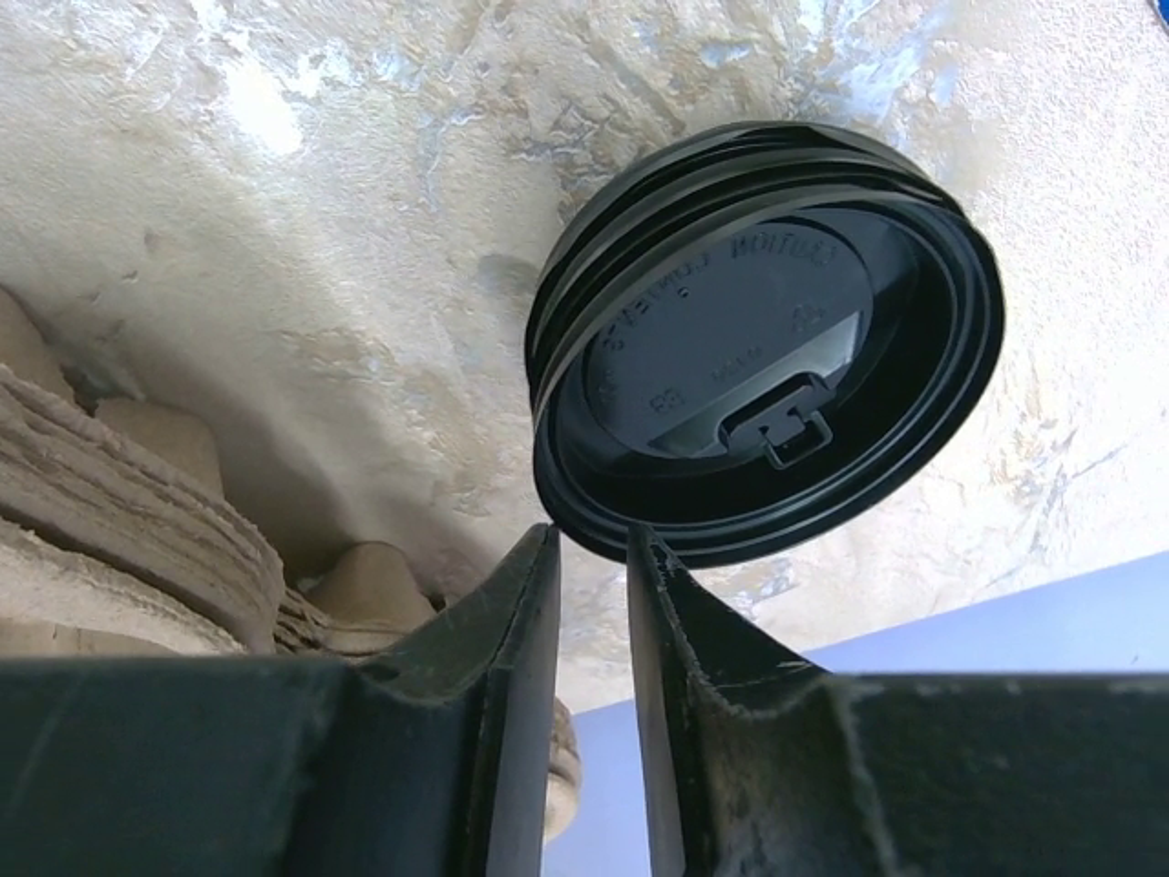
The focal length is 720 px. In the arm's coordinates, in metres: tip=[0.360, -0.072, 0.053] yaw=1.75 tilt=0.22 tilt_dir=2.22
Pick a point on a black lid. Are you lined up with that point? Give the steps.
Black lid: at (764, 327)
Where the gripper would land: (591, 534)
Error right in the picture ~ 0.034 m
Error up in the picture ~ 0.041 m
Picture right, in the arm's axes = (cos(yaw), sin(yaw)) = (cos(1.75), sin(1.75)) = (-0.178, 0.984)
Picture up, in the arm's axes = (-sin(yaw), cos(yaw)) = (-0.984, -0.178)
Move = error right * picture right + error up * picture up = 0.034 * (-0.178, 0.984) + 0.041 * (-0.984, -0.178) = (-0.046, 0.026) m
Target = tip + move = (0.360, -0.072) + (-0.046, 0.026) = (0.314, -0.046) m
Length of the move = sqrt((-0.046)**2 + 0.026**2) = 0.053 m
Lined up (within 0.02 m)? 0.053 >= 0.02, so no
